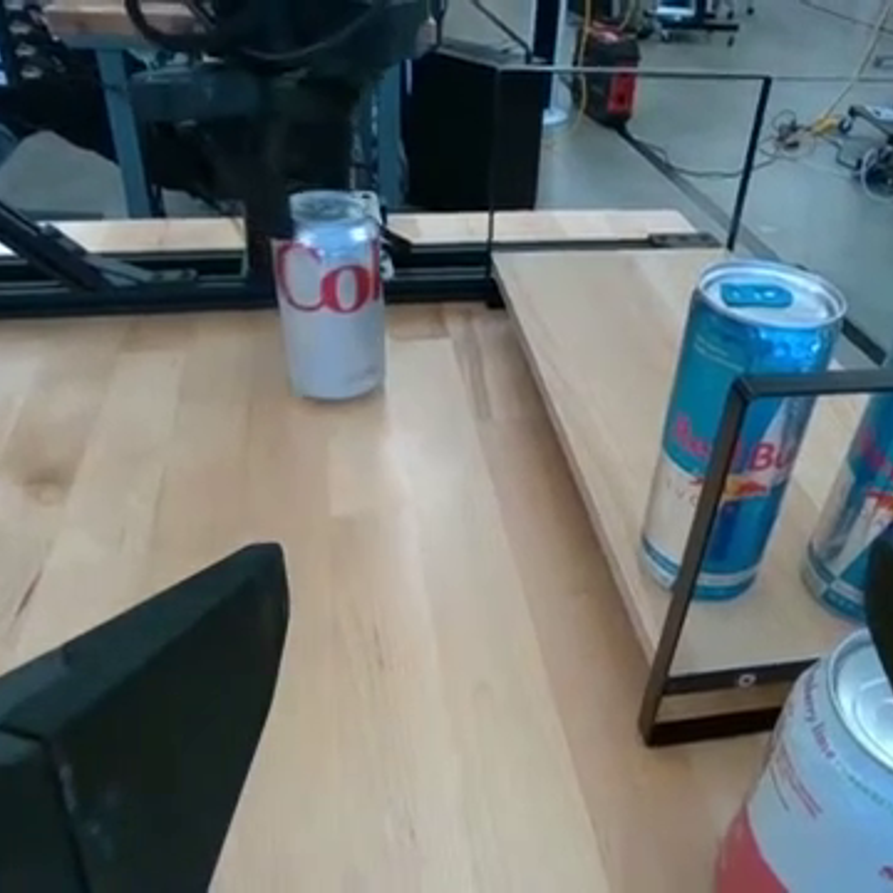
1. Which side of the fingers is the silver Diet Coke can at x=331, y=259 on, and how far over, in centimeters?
Left 10.8 cm
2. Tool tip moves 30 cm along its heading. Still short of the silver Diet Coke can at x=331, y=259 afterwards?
Yes
